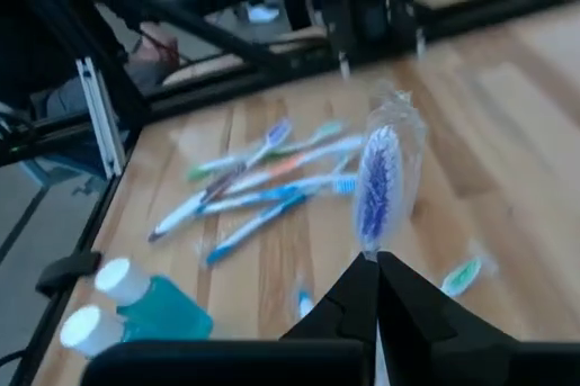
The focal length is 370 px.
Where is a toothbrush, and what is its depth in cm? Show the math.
Position in the image: (277, 134)
Opposite edges: (150, 241), (290, 123)
Span in pixels = sqrt((290 - 150)**2 + (241 - 123)**2) = 183 px
Actual span ~ 18.5 cm
Depth = focal length * actual span / span in pixels = 370 * 18.5 / 183 = 37.4 cm
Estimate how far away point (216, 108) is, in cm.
52.0
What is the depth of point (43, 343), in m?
0.31
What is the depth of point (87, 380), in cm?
3.6
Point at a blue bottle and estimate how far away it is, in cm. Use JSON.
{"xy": [154, 304], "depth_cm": 23.2}
